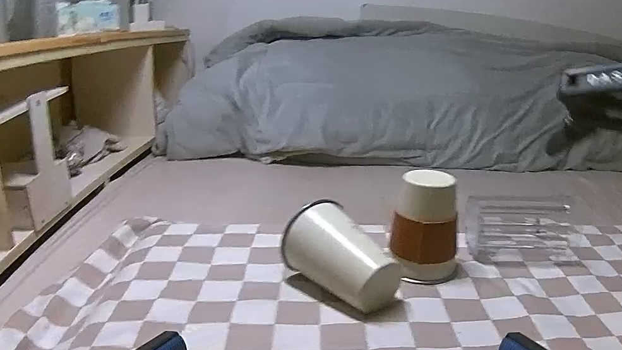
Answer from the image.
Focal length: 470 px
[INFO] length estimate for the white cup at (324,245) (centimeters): 12.3
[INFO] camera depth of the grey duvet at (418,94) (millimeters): 1168
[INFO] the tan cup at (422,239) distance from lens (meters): 0.477
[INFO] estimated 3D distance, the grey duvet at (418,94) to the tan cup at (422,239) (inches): 30.8
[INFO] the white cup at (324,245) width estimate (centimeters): 6.6
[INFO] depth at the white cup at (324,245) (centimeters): 44.4
